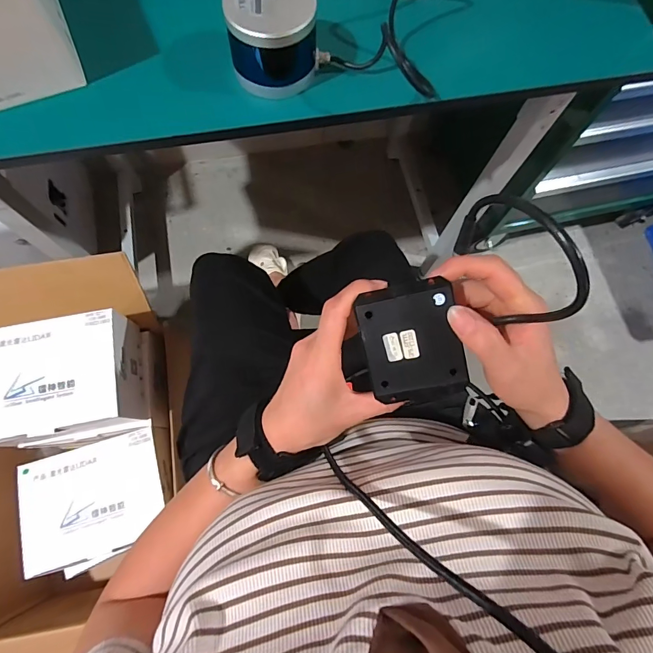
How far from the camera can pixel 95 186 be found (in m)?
1.195

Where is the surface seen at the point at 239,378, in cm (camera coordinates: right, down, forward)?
(-12.8, 7.6, 57.9)

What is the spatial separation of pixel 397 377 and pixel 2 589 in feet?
3.256

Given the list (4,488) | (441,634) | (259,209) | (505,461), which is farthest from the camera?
(259,209)

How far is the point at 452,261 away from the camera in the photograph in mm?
271

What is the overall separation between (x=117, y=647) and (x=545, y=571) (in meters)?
0.248

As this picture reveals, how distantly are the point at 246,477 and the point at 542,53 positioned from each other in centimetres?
73.2

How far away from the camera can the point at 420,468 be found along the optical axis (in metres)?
0.270

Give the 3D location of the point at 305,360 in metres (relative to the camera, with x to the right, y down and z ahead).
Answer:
(-0.016, 0.025, 0.296)

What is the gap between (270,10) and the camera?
0.412 m

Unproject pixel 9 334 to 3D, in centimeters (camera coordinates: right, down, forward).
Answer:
(-57.5, 1.4, 71.1)

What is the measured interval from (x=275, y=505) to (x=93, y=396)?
57.5 cm

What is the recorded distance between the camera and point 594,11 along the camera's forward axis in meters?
0.557

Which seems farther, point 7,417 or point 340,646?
point 7,417

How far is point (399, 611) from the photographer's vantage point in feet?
0.625

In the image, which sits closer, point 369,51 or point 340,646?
point 340,646

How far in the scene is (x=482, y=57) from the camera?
0.658m

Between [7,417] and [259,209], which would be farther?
[259,209]

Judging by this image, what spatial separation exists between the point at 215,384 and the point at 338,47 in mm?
481

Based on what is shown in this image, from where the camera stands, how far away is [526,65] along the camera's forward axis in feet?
2.093

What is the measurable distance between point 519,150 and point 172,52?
0.577m

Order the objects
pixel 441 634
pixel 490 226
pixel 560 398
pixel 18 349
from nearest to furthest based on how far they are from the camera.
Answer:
pixel 441 634, pixel 560 398, pixel 18 349, pixel 490 226

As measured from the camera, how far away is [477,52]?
653 mm
